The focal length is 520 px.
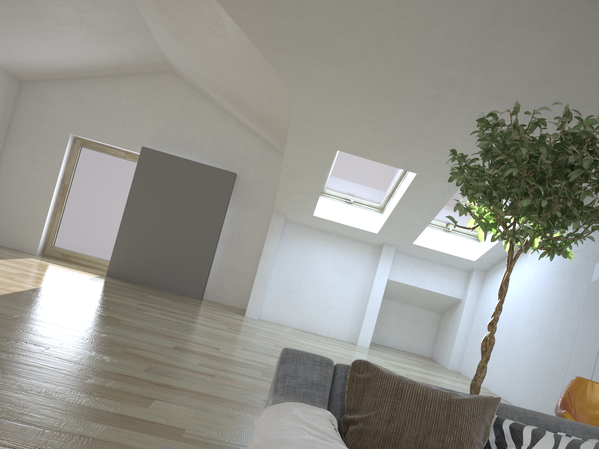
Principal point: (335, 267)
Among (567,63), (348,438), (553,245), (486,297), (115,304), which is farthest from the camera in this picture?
(486,297)

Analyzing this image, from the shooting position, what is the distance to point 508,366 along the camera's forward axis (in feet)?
23.0

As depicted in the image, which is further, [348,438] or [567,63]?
[567,63]

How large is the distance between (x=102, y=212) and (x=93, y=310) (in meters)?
4.36

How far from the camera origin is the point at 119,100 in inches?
352

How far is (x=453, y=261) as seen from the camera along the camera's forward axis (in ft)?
27.9

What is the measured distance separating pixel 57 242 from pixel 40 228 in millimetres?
363

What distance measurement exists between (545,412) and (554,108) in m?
3.32

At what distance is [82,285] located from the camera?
6854 mm

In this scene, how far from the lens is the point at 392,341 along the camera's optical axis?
9466mm

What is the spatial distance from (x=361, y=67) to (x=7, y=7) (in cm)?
470

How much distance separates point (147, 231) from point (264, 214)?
1988mm

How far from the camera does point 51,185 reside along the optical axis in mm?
8838

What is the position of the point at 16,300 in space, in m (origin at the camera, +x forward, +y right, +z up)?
(4.78, -2.94, -0.31)

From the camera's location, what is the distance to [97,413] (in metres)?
2.63

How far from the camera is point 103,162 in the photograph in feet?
29.9

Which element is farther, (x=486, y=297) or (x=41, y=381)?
(x=486, y=297)

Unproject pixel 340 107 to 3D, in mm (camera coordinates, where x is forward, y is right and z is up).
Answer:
(5630, 57, 1733)

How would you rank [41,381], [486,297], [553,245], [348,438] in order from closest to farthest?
[348,438] → [553,245] → [41,381] → [486,297]

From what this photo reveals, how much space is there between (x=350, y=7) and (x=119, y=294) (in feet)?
15.4

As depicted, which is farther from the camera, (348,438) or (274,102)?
(274,102)

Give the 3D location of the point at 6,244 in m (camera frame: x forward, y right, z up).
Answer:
(8.77, -5.57, 0.40)

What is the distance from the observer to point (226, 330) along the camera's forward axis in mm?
6337
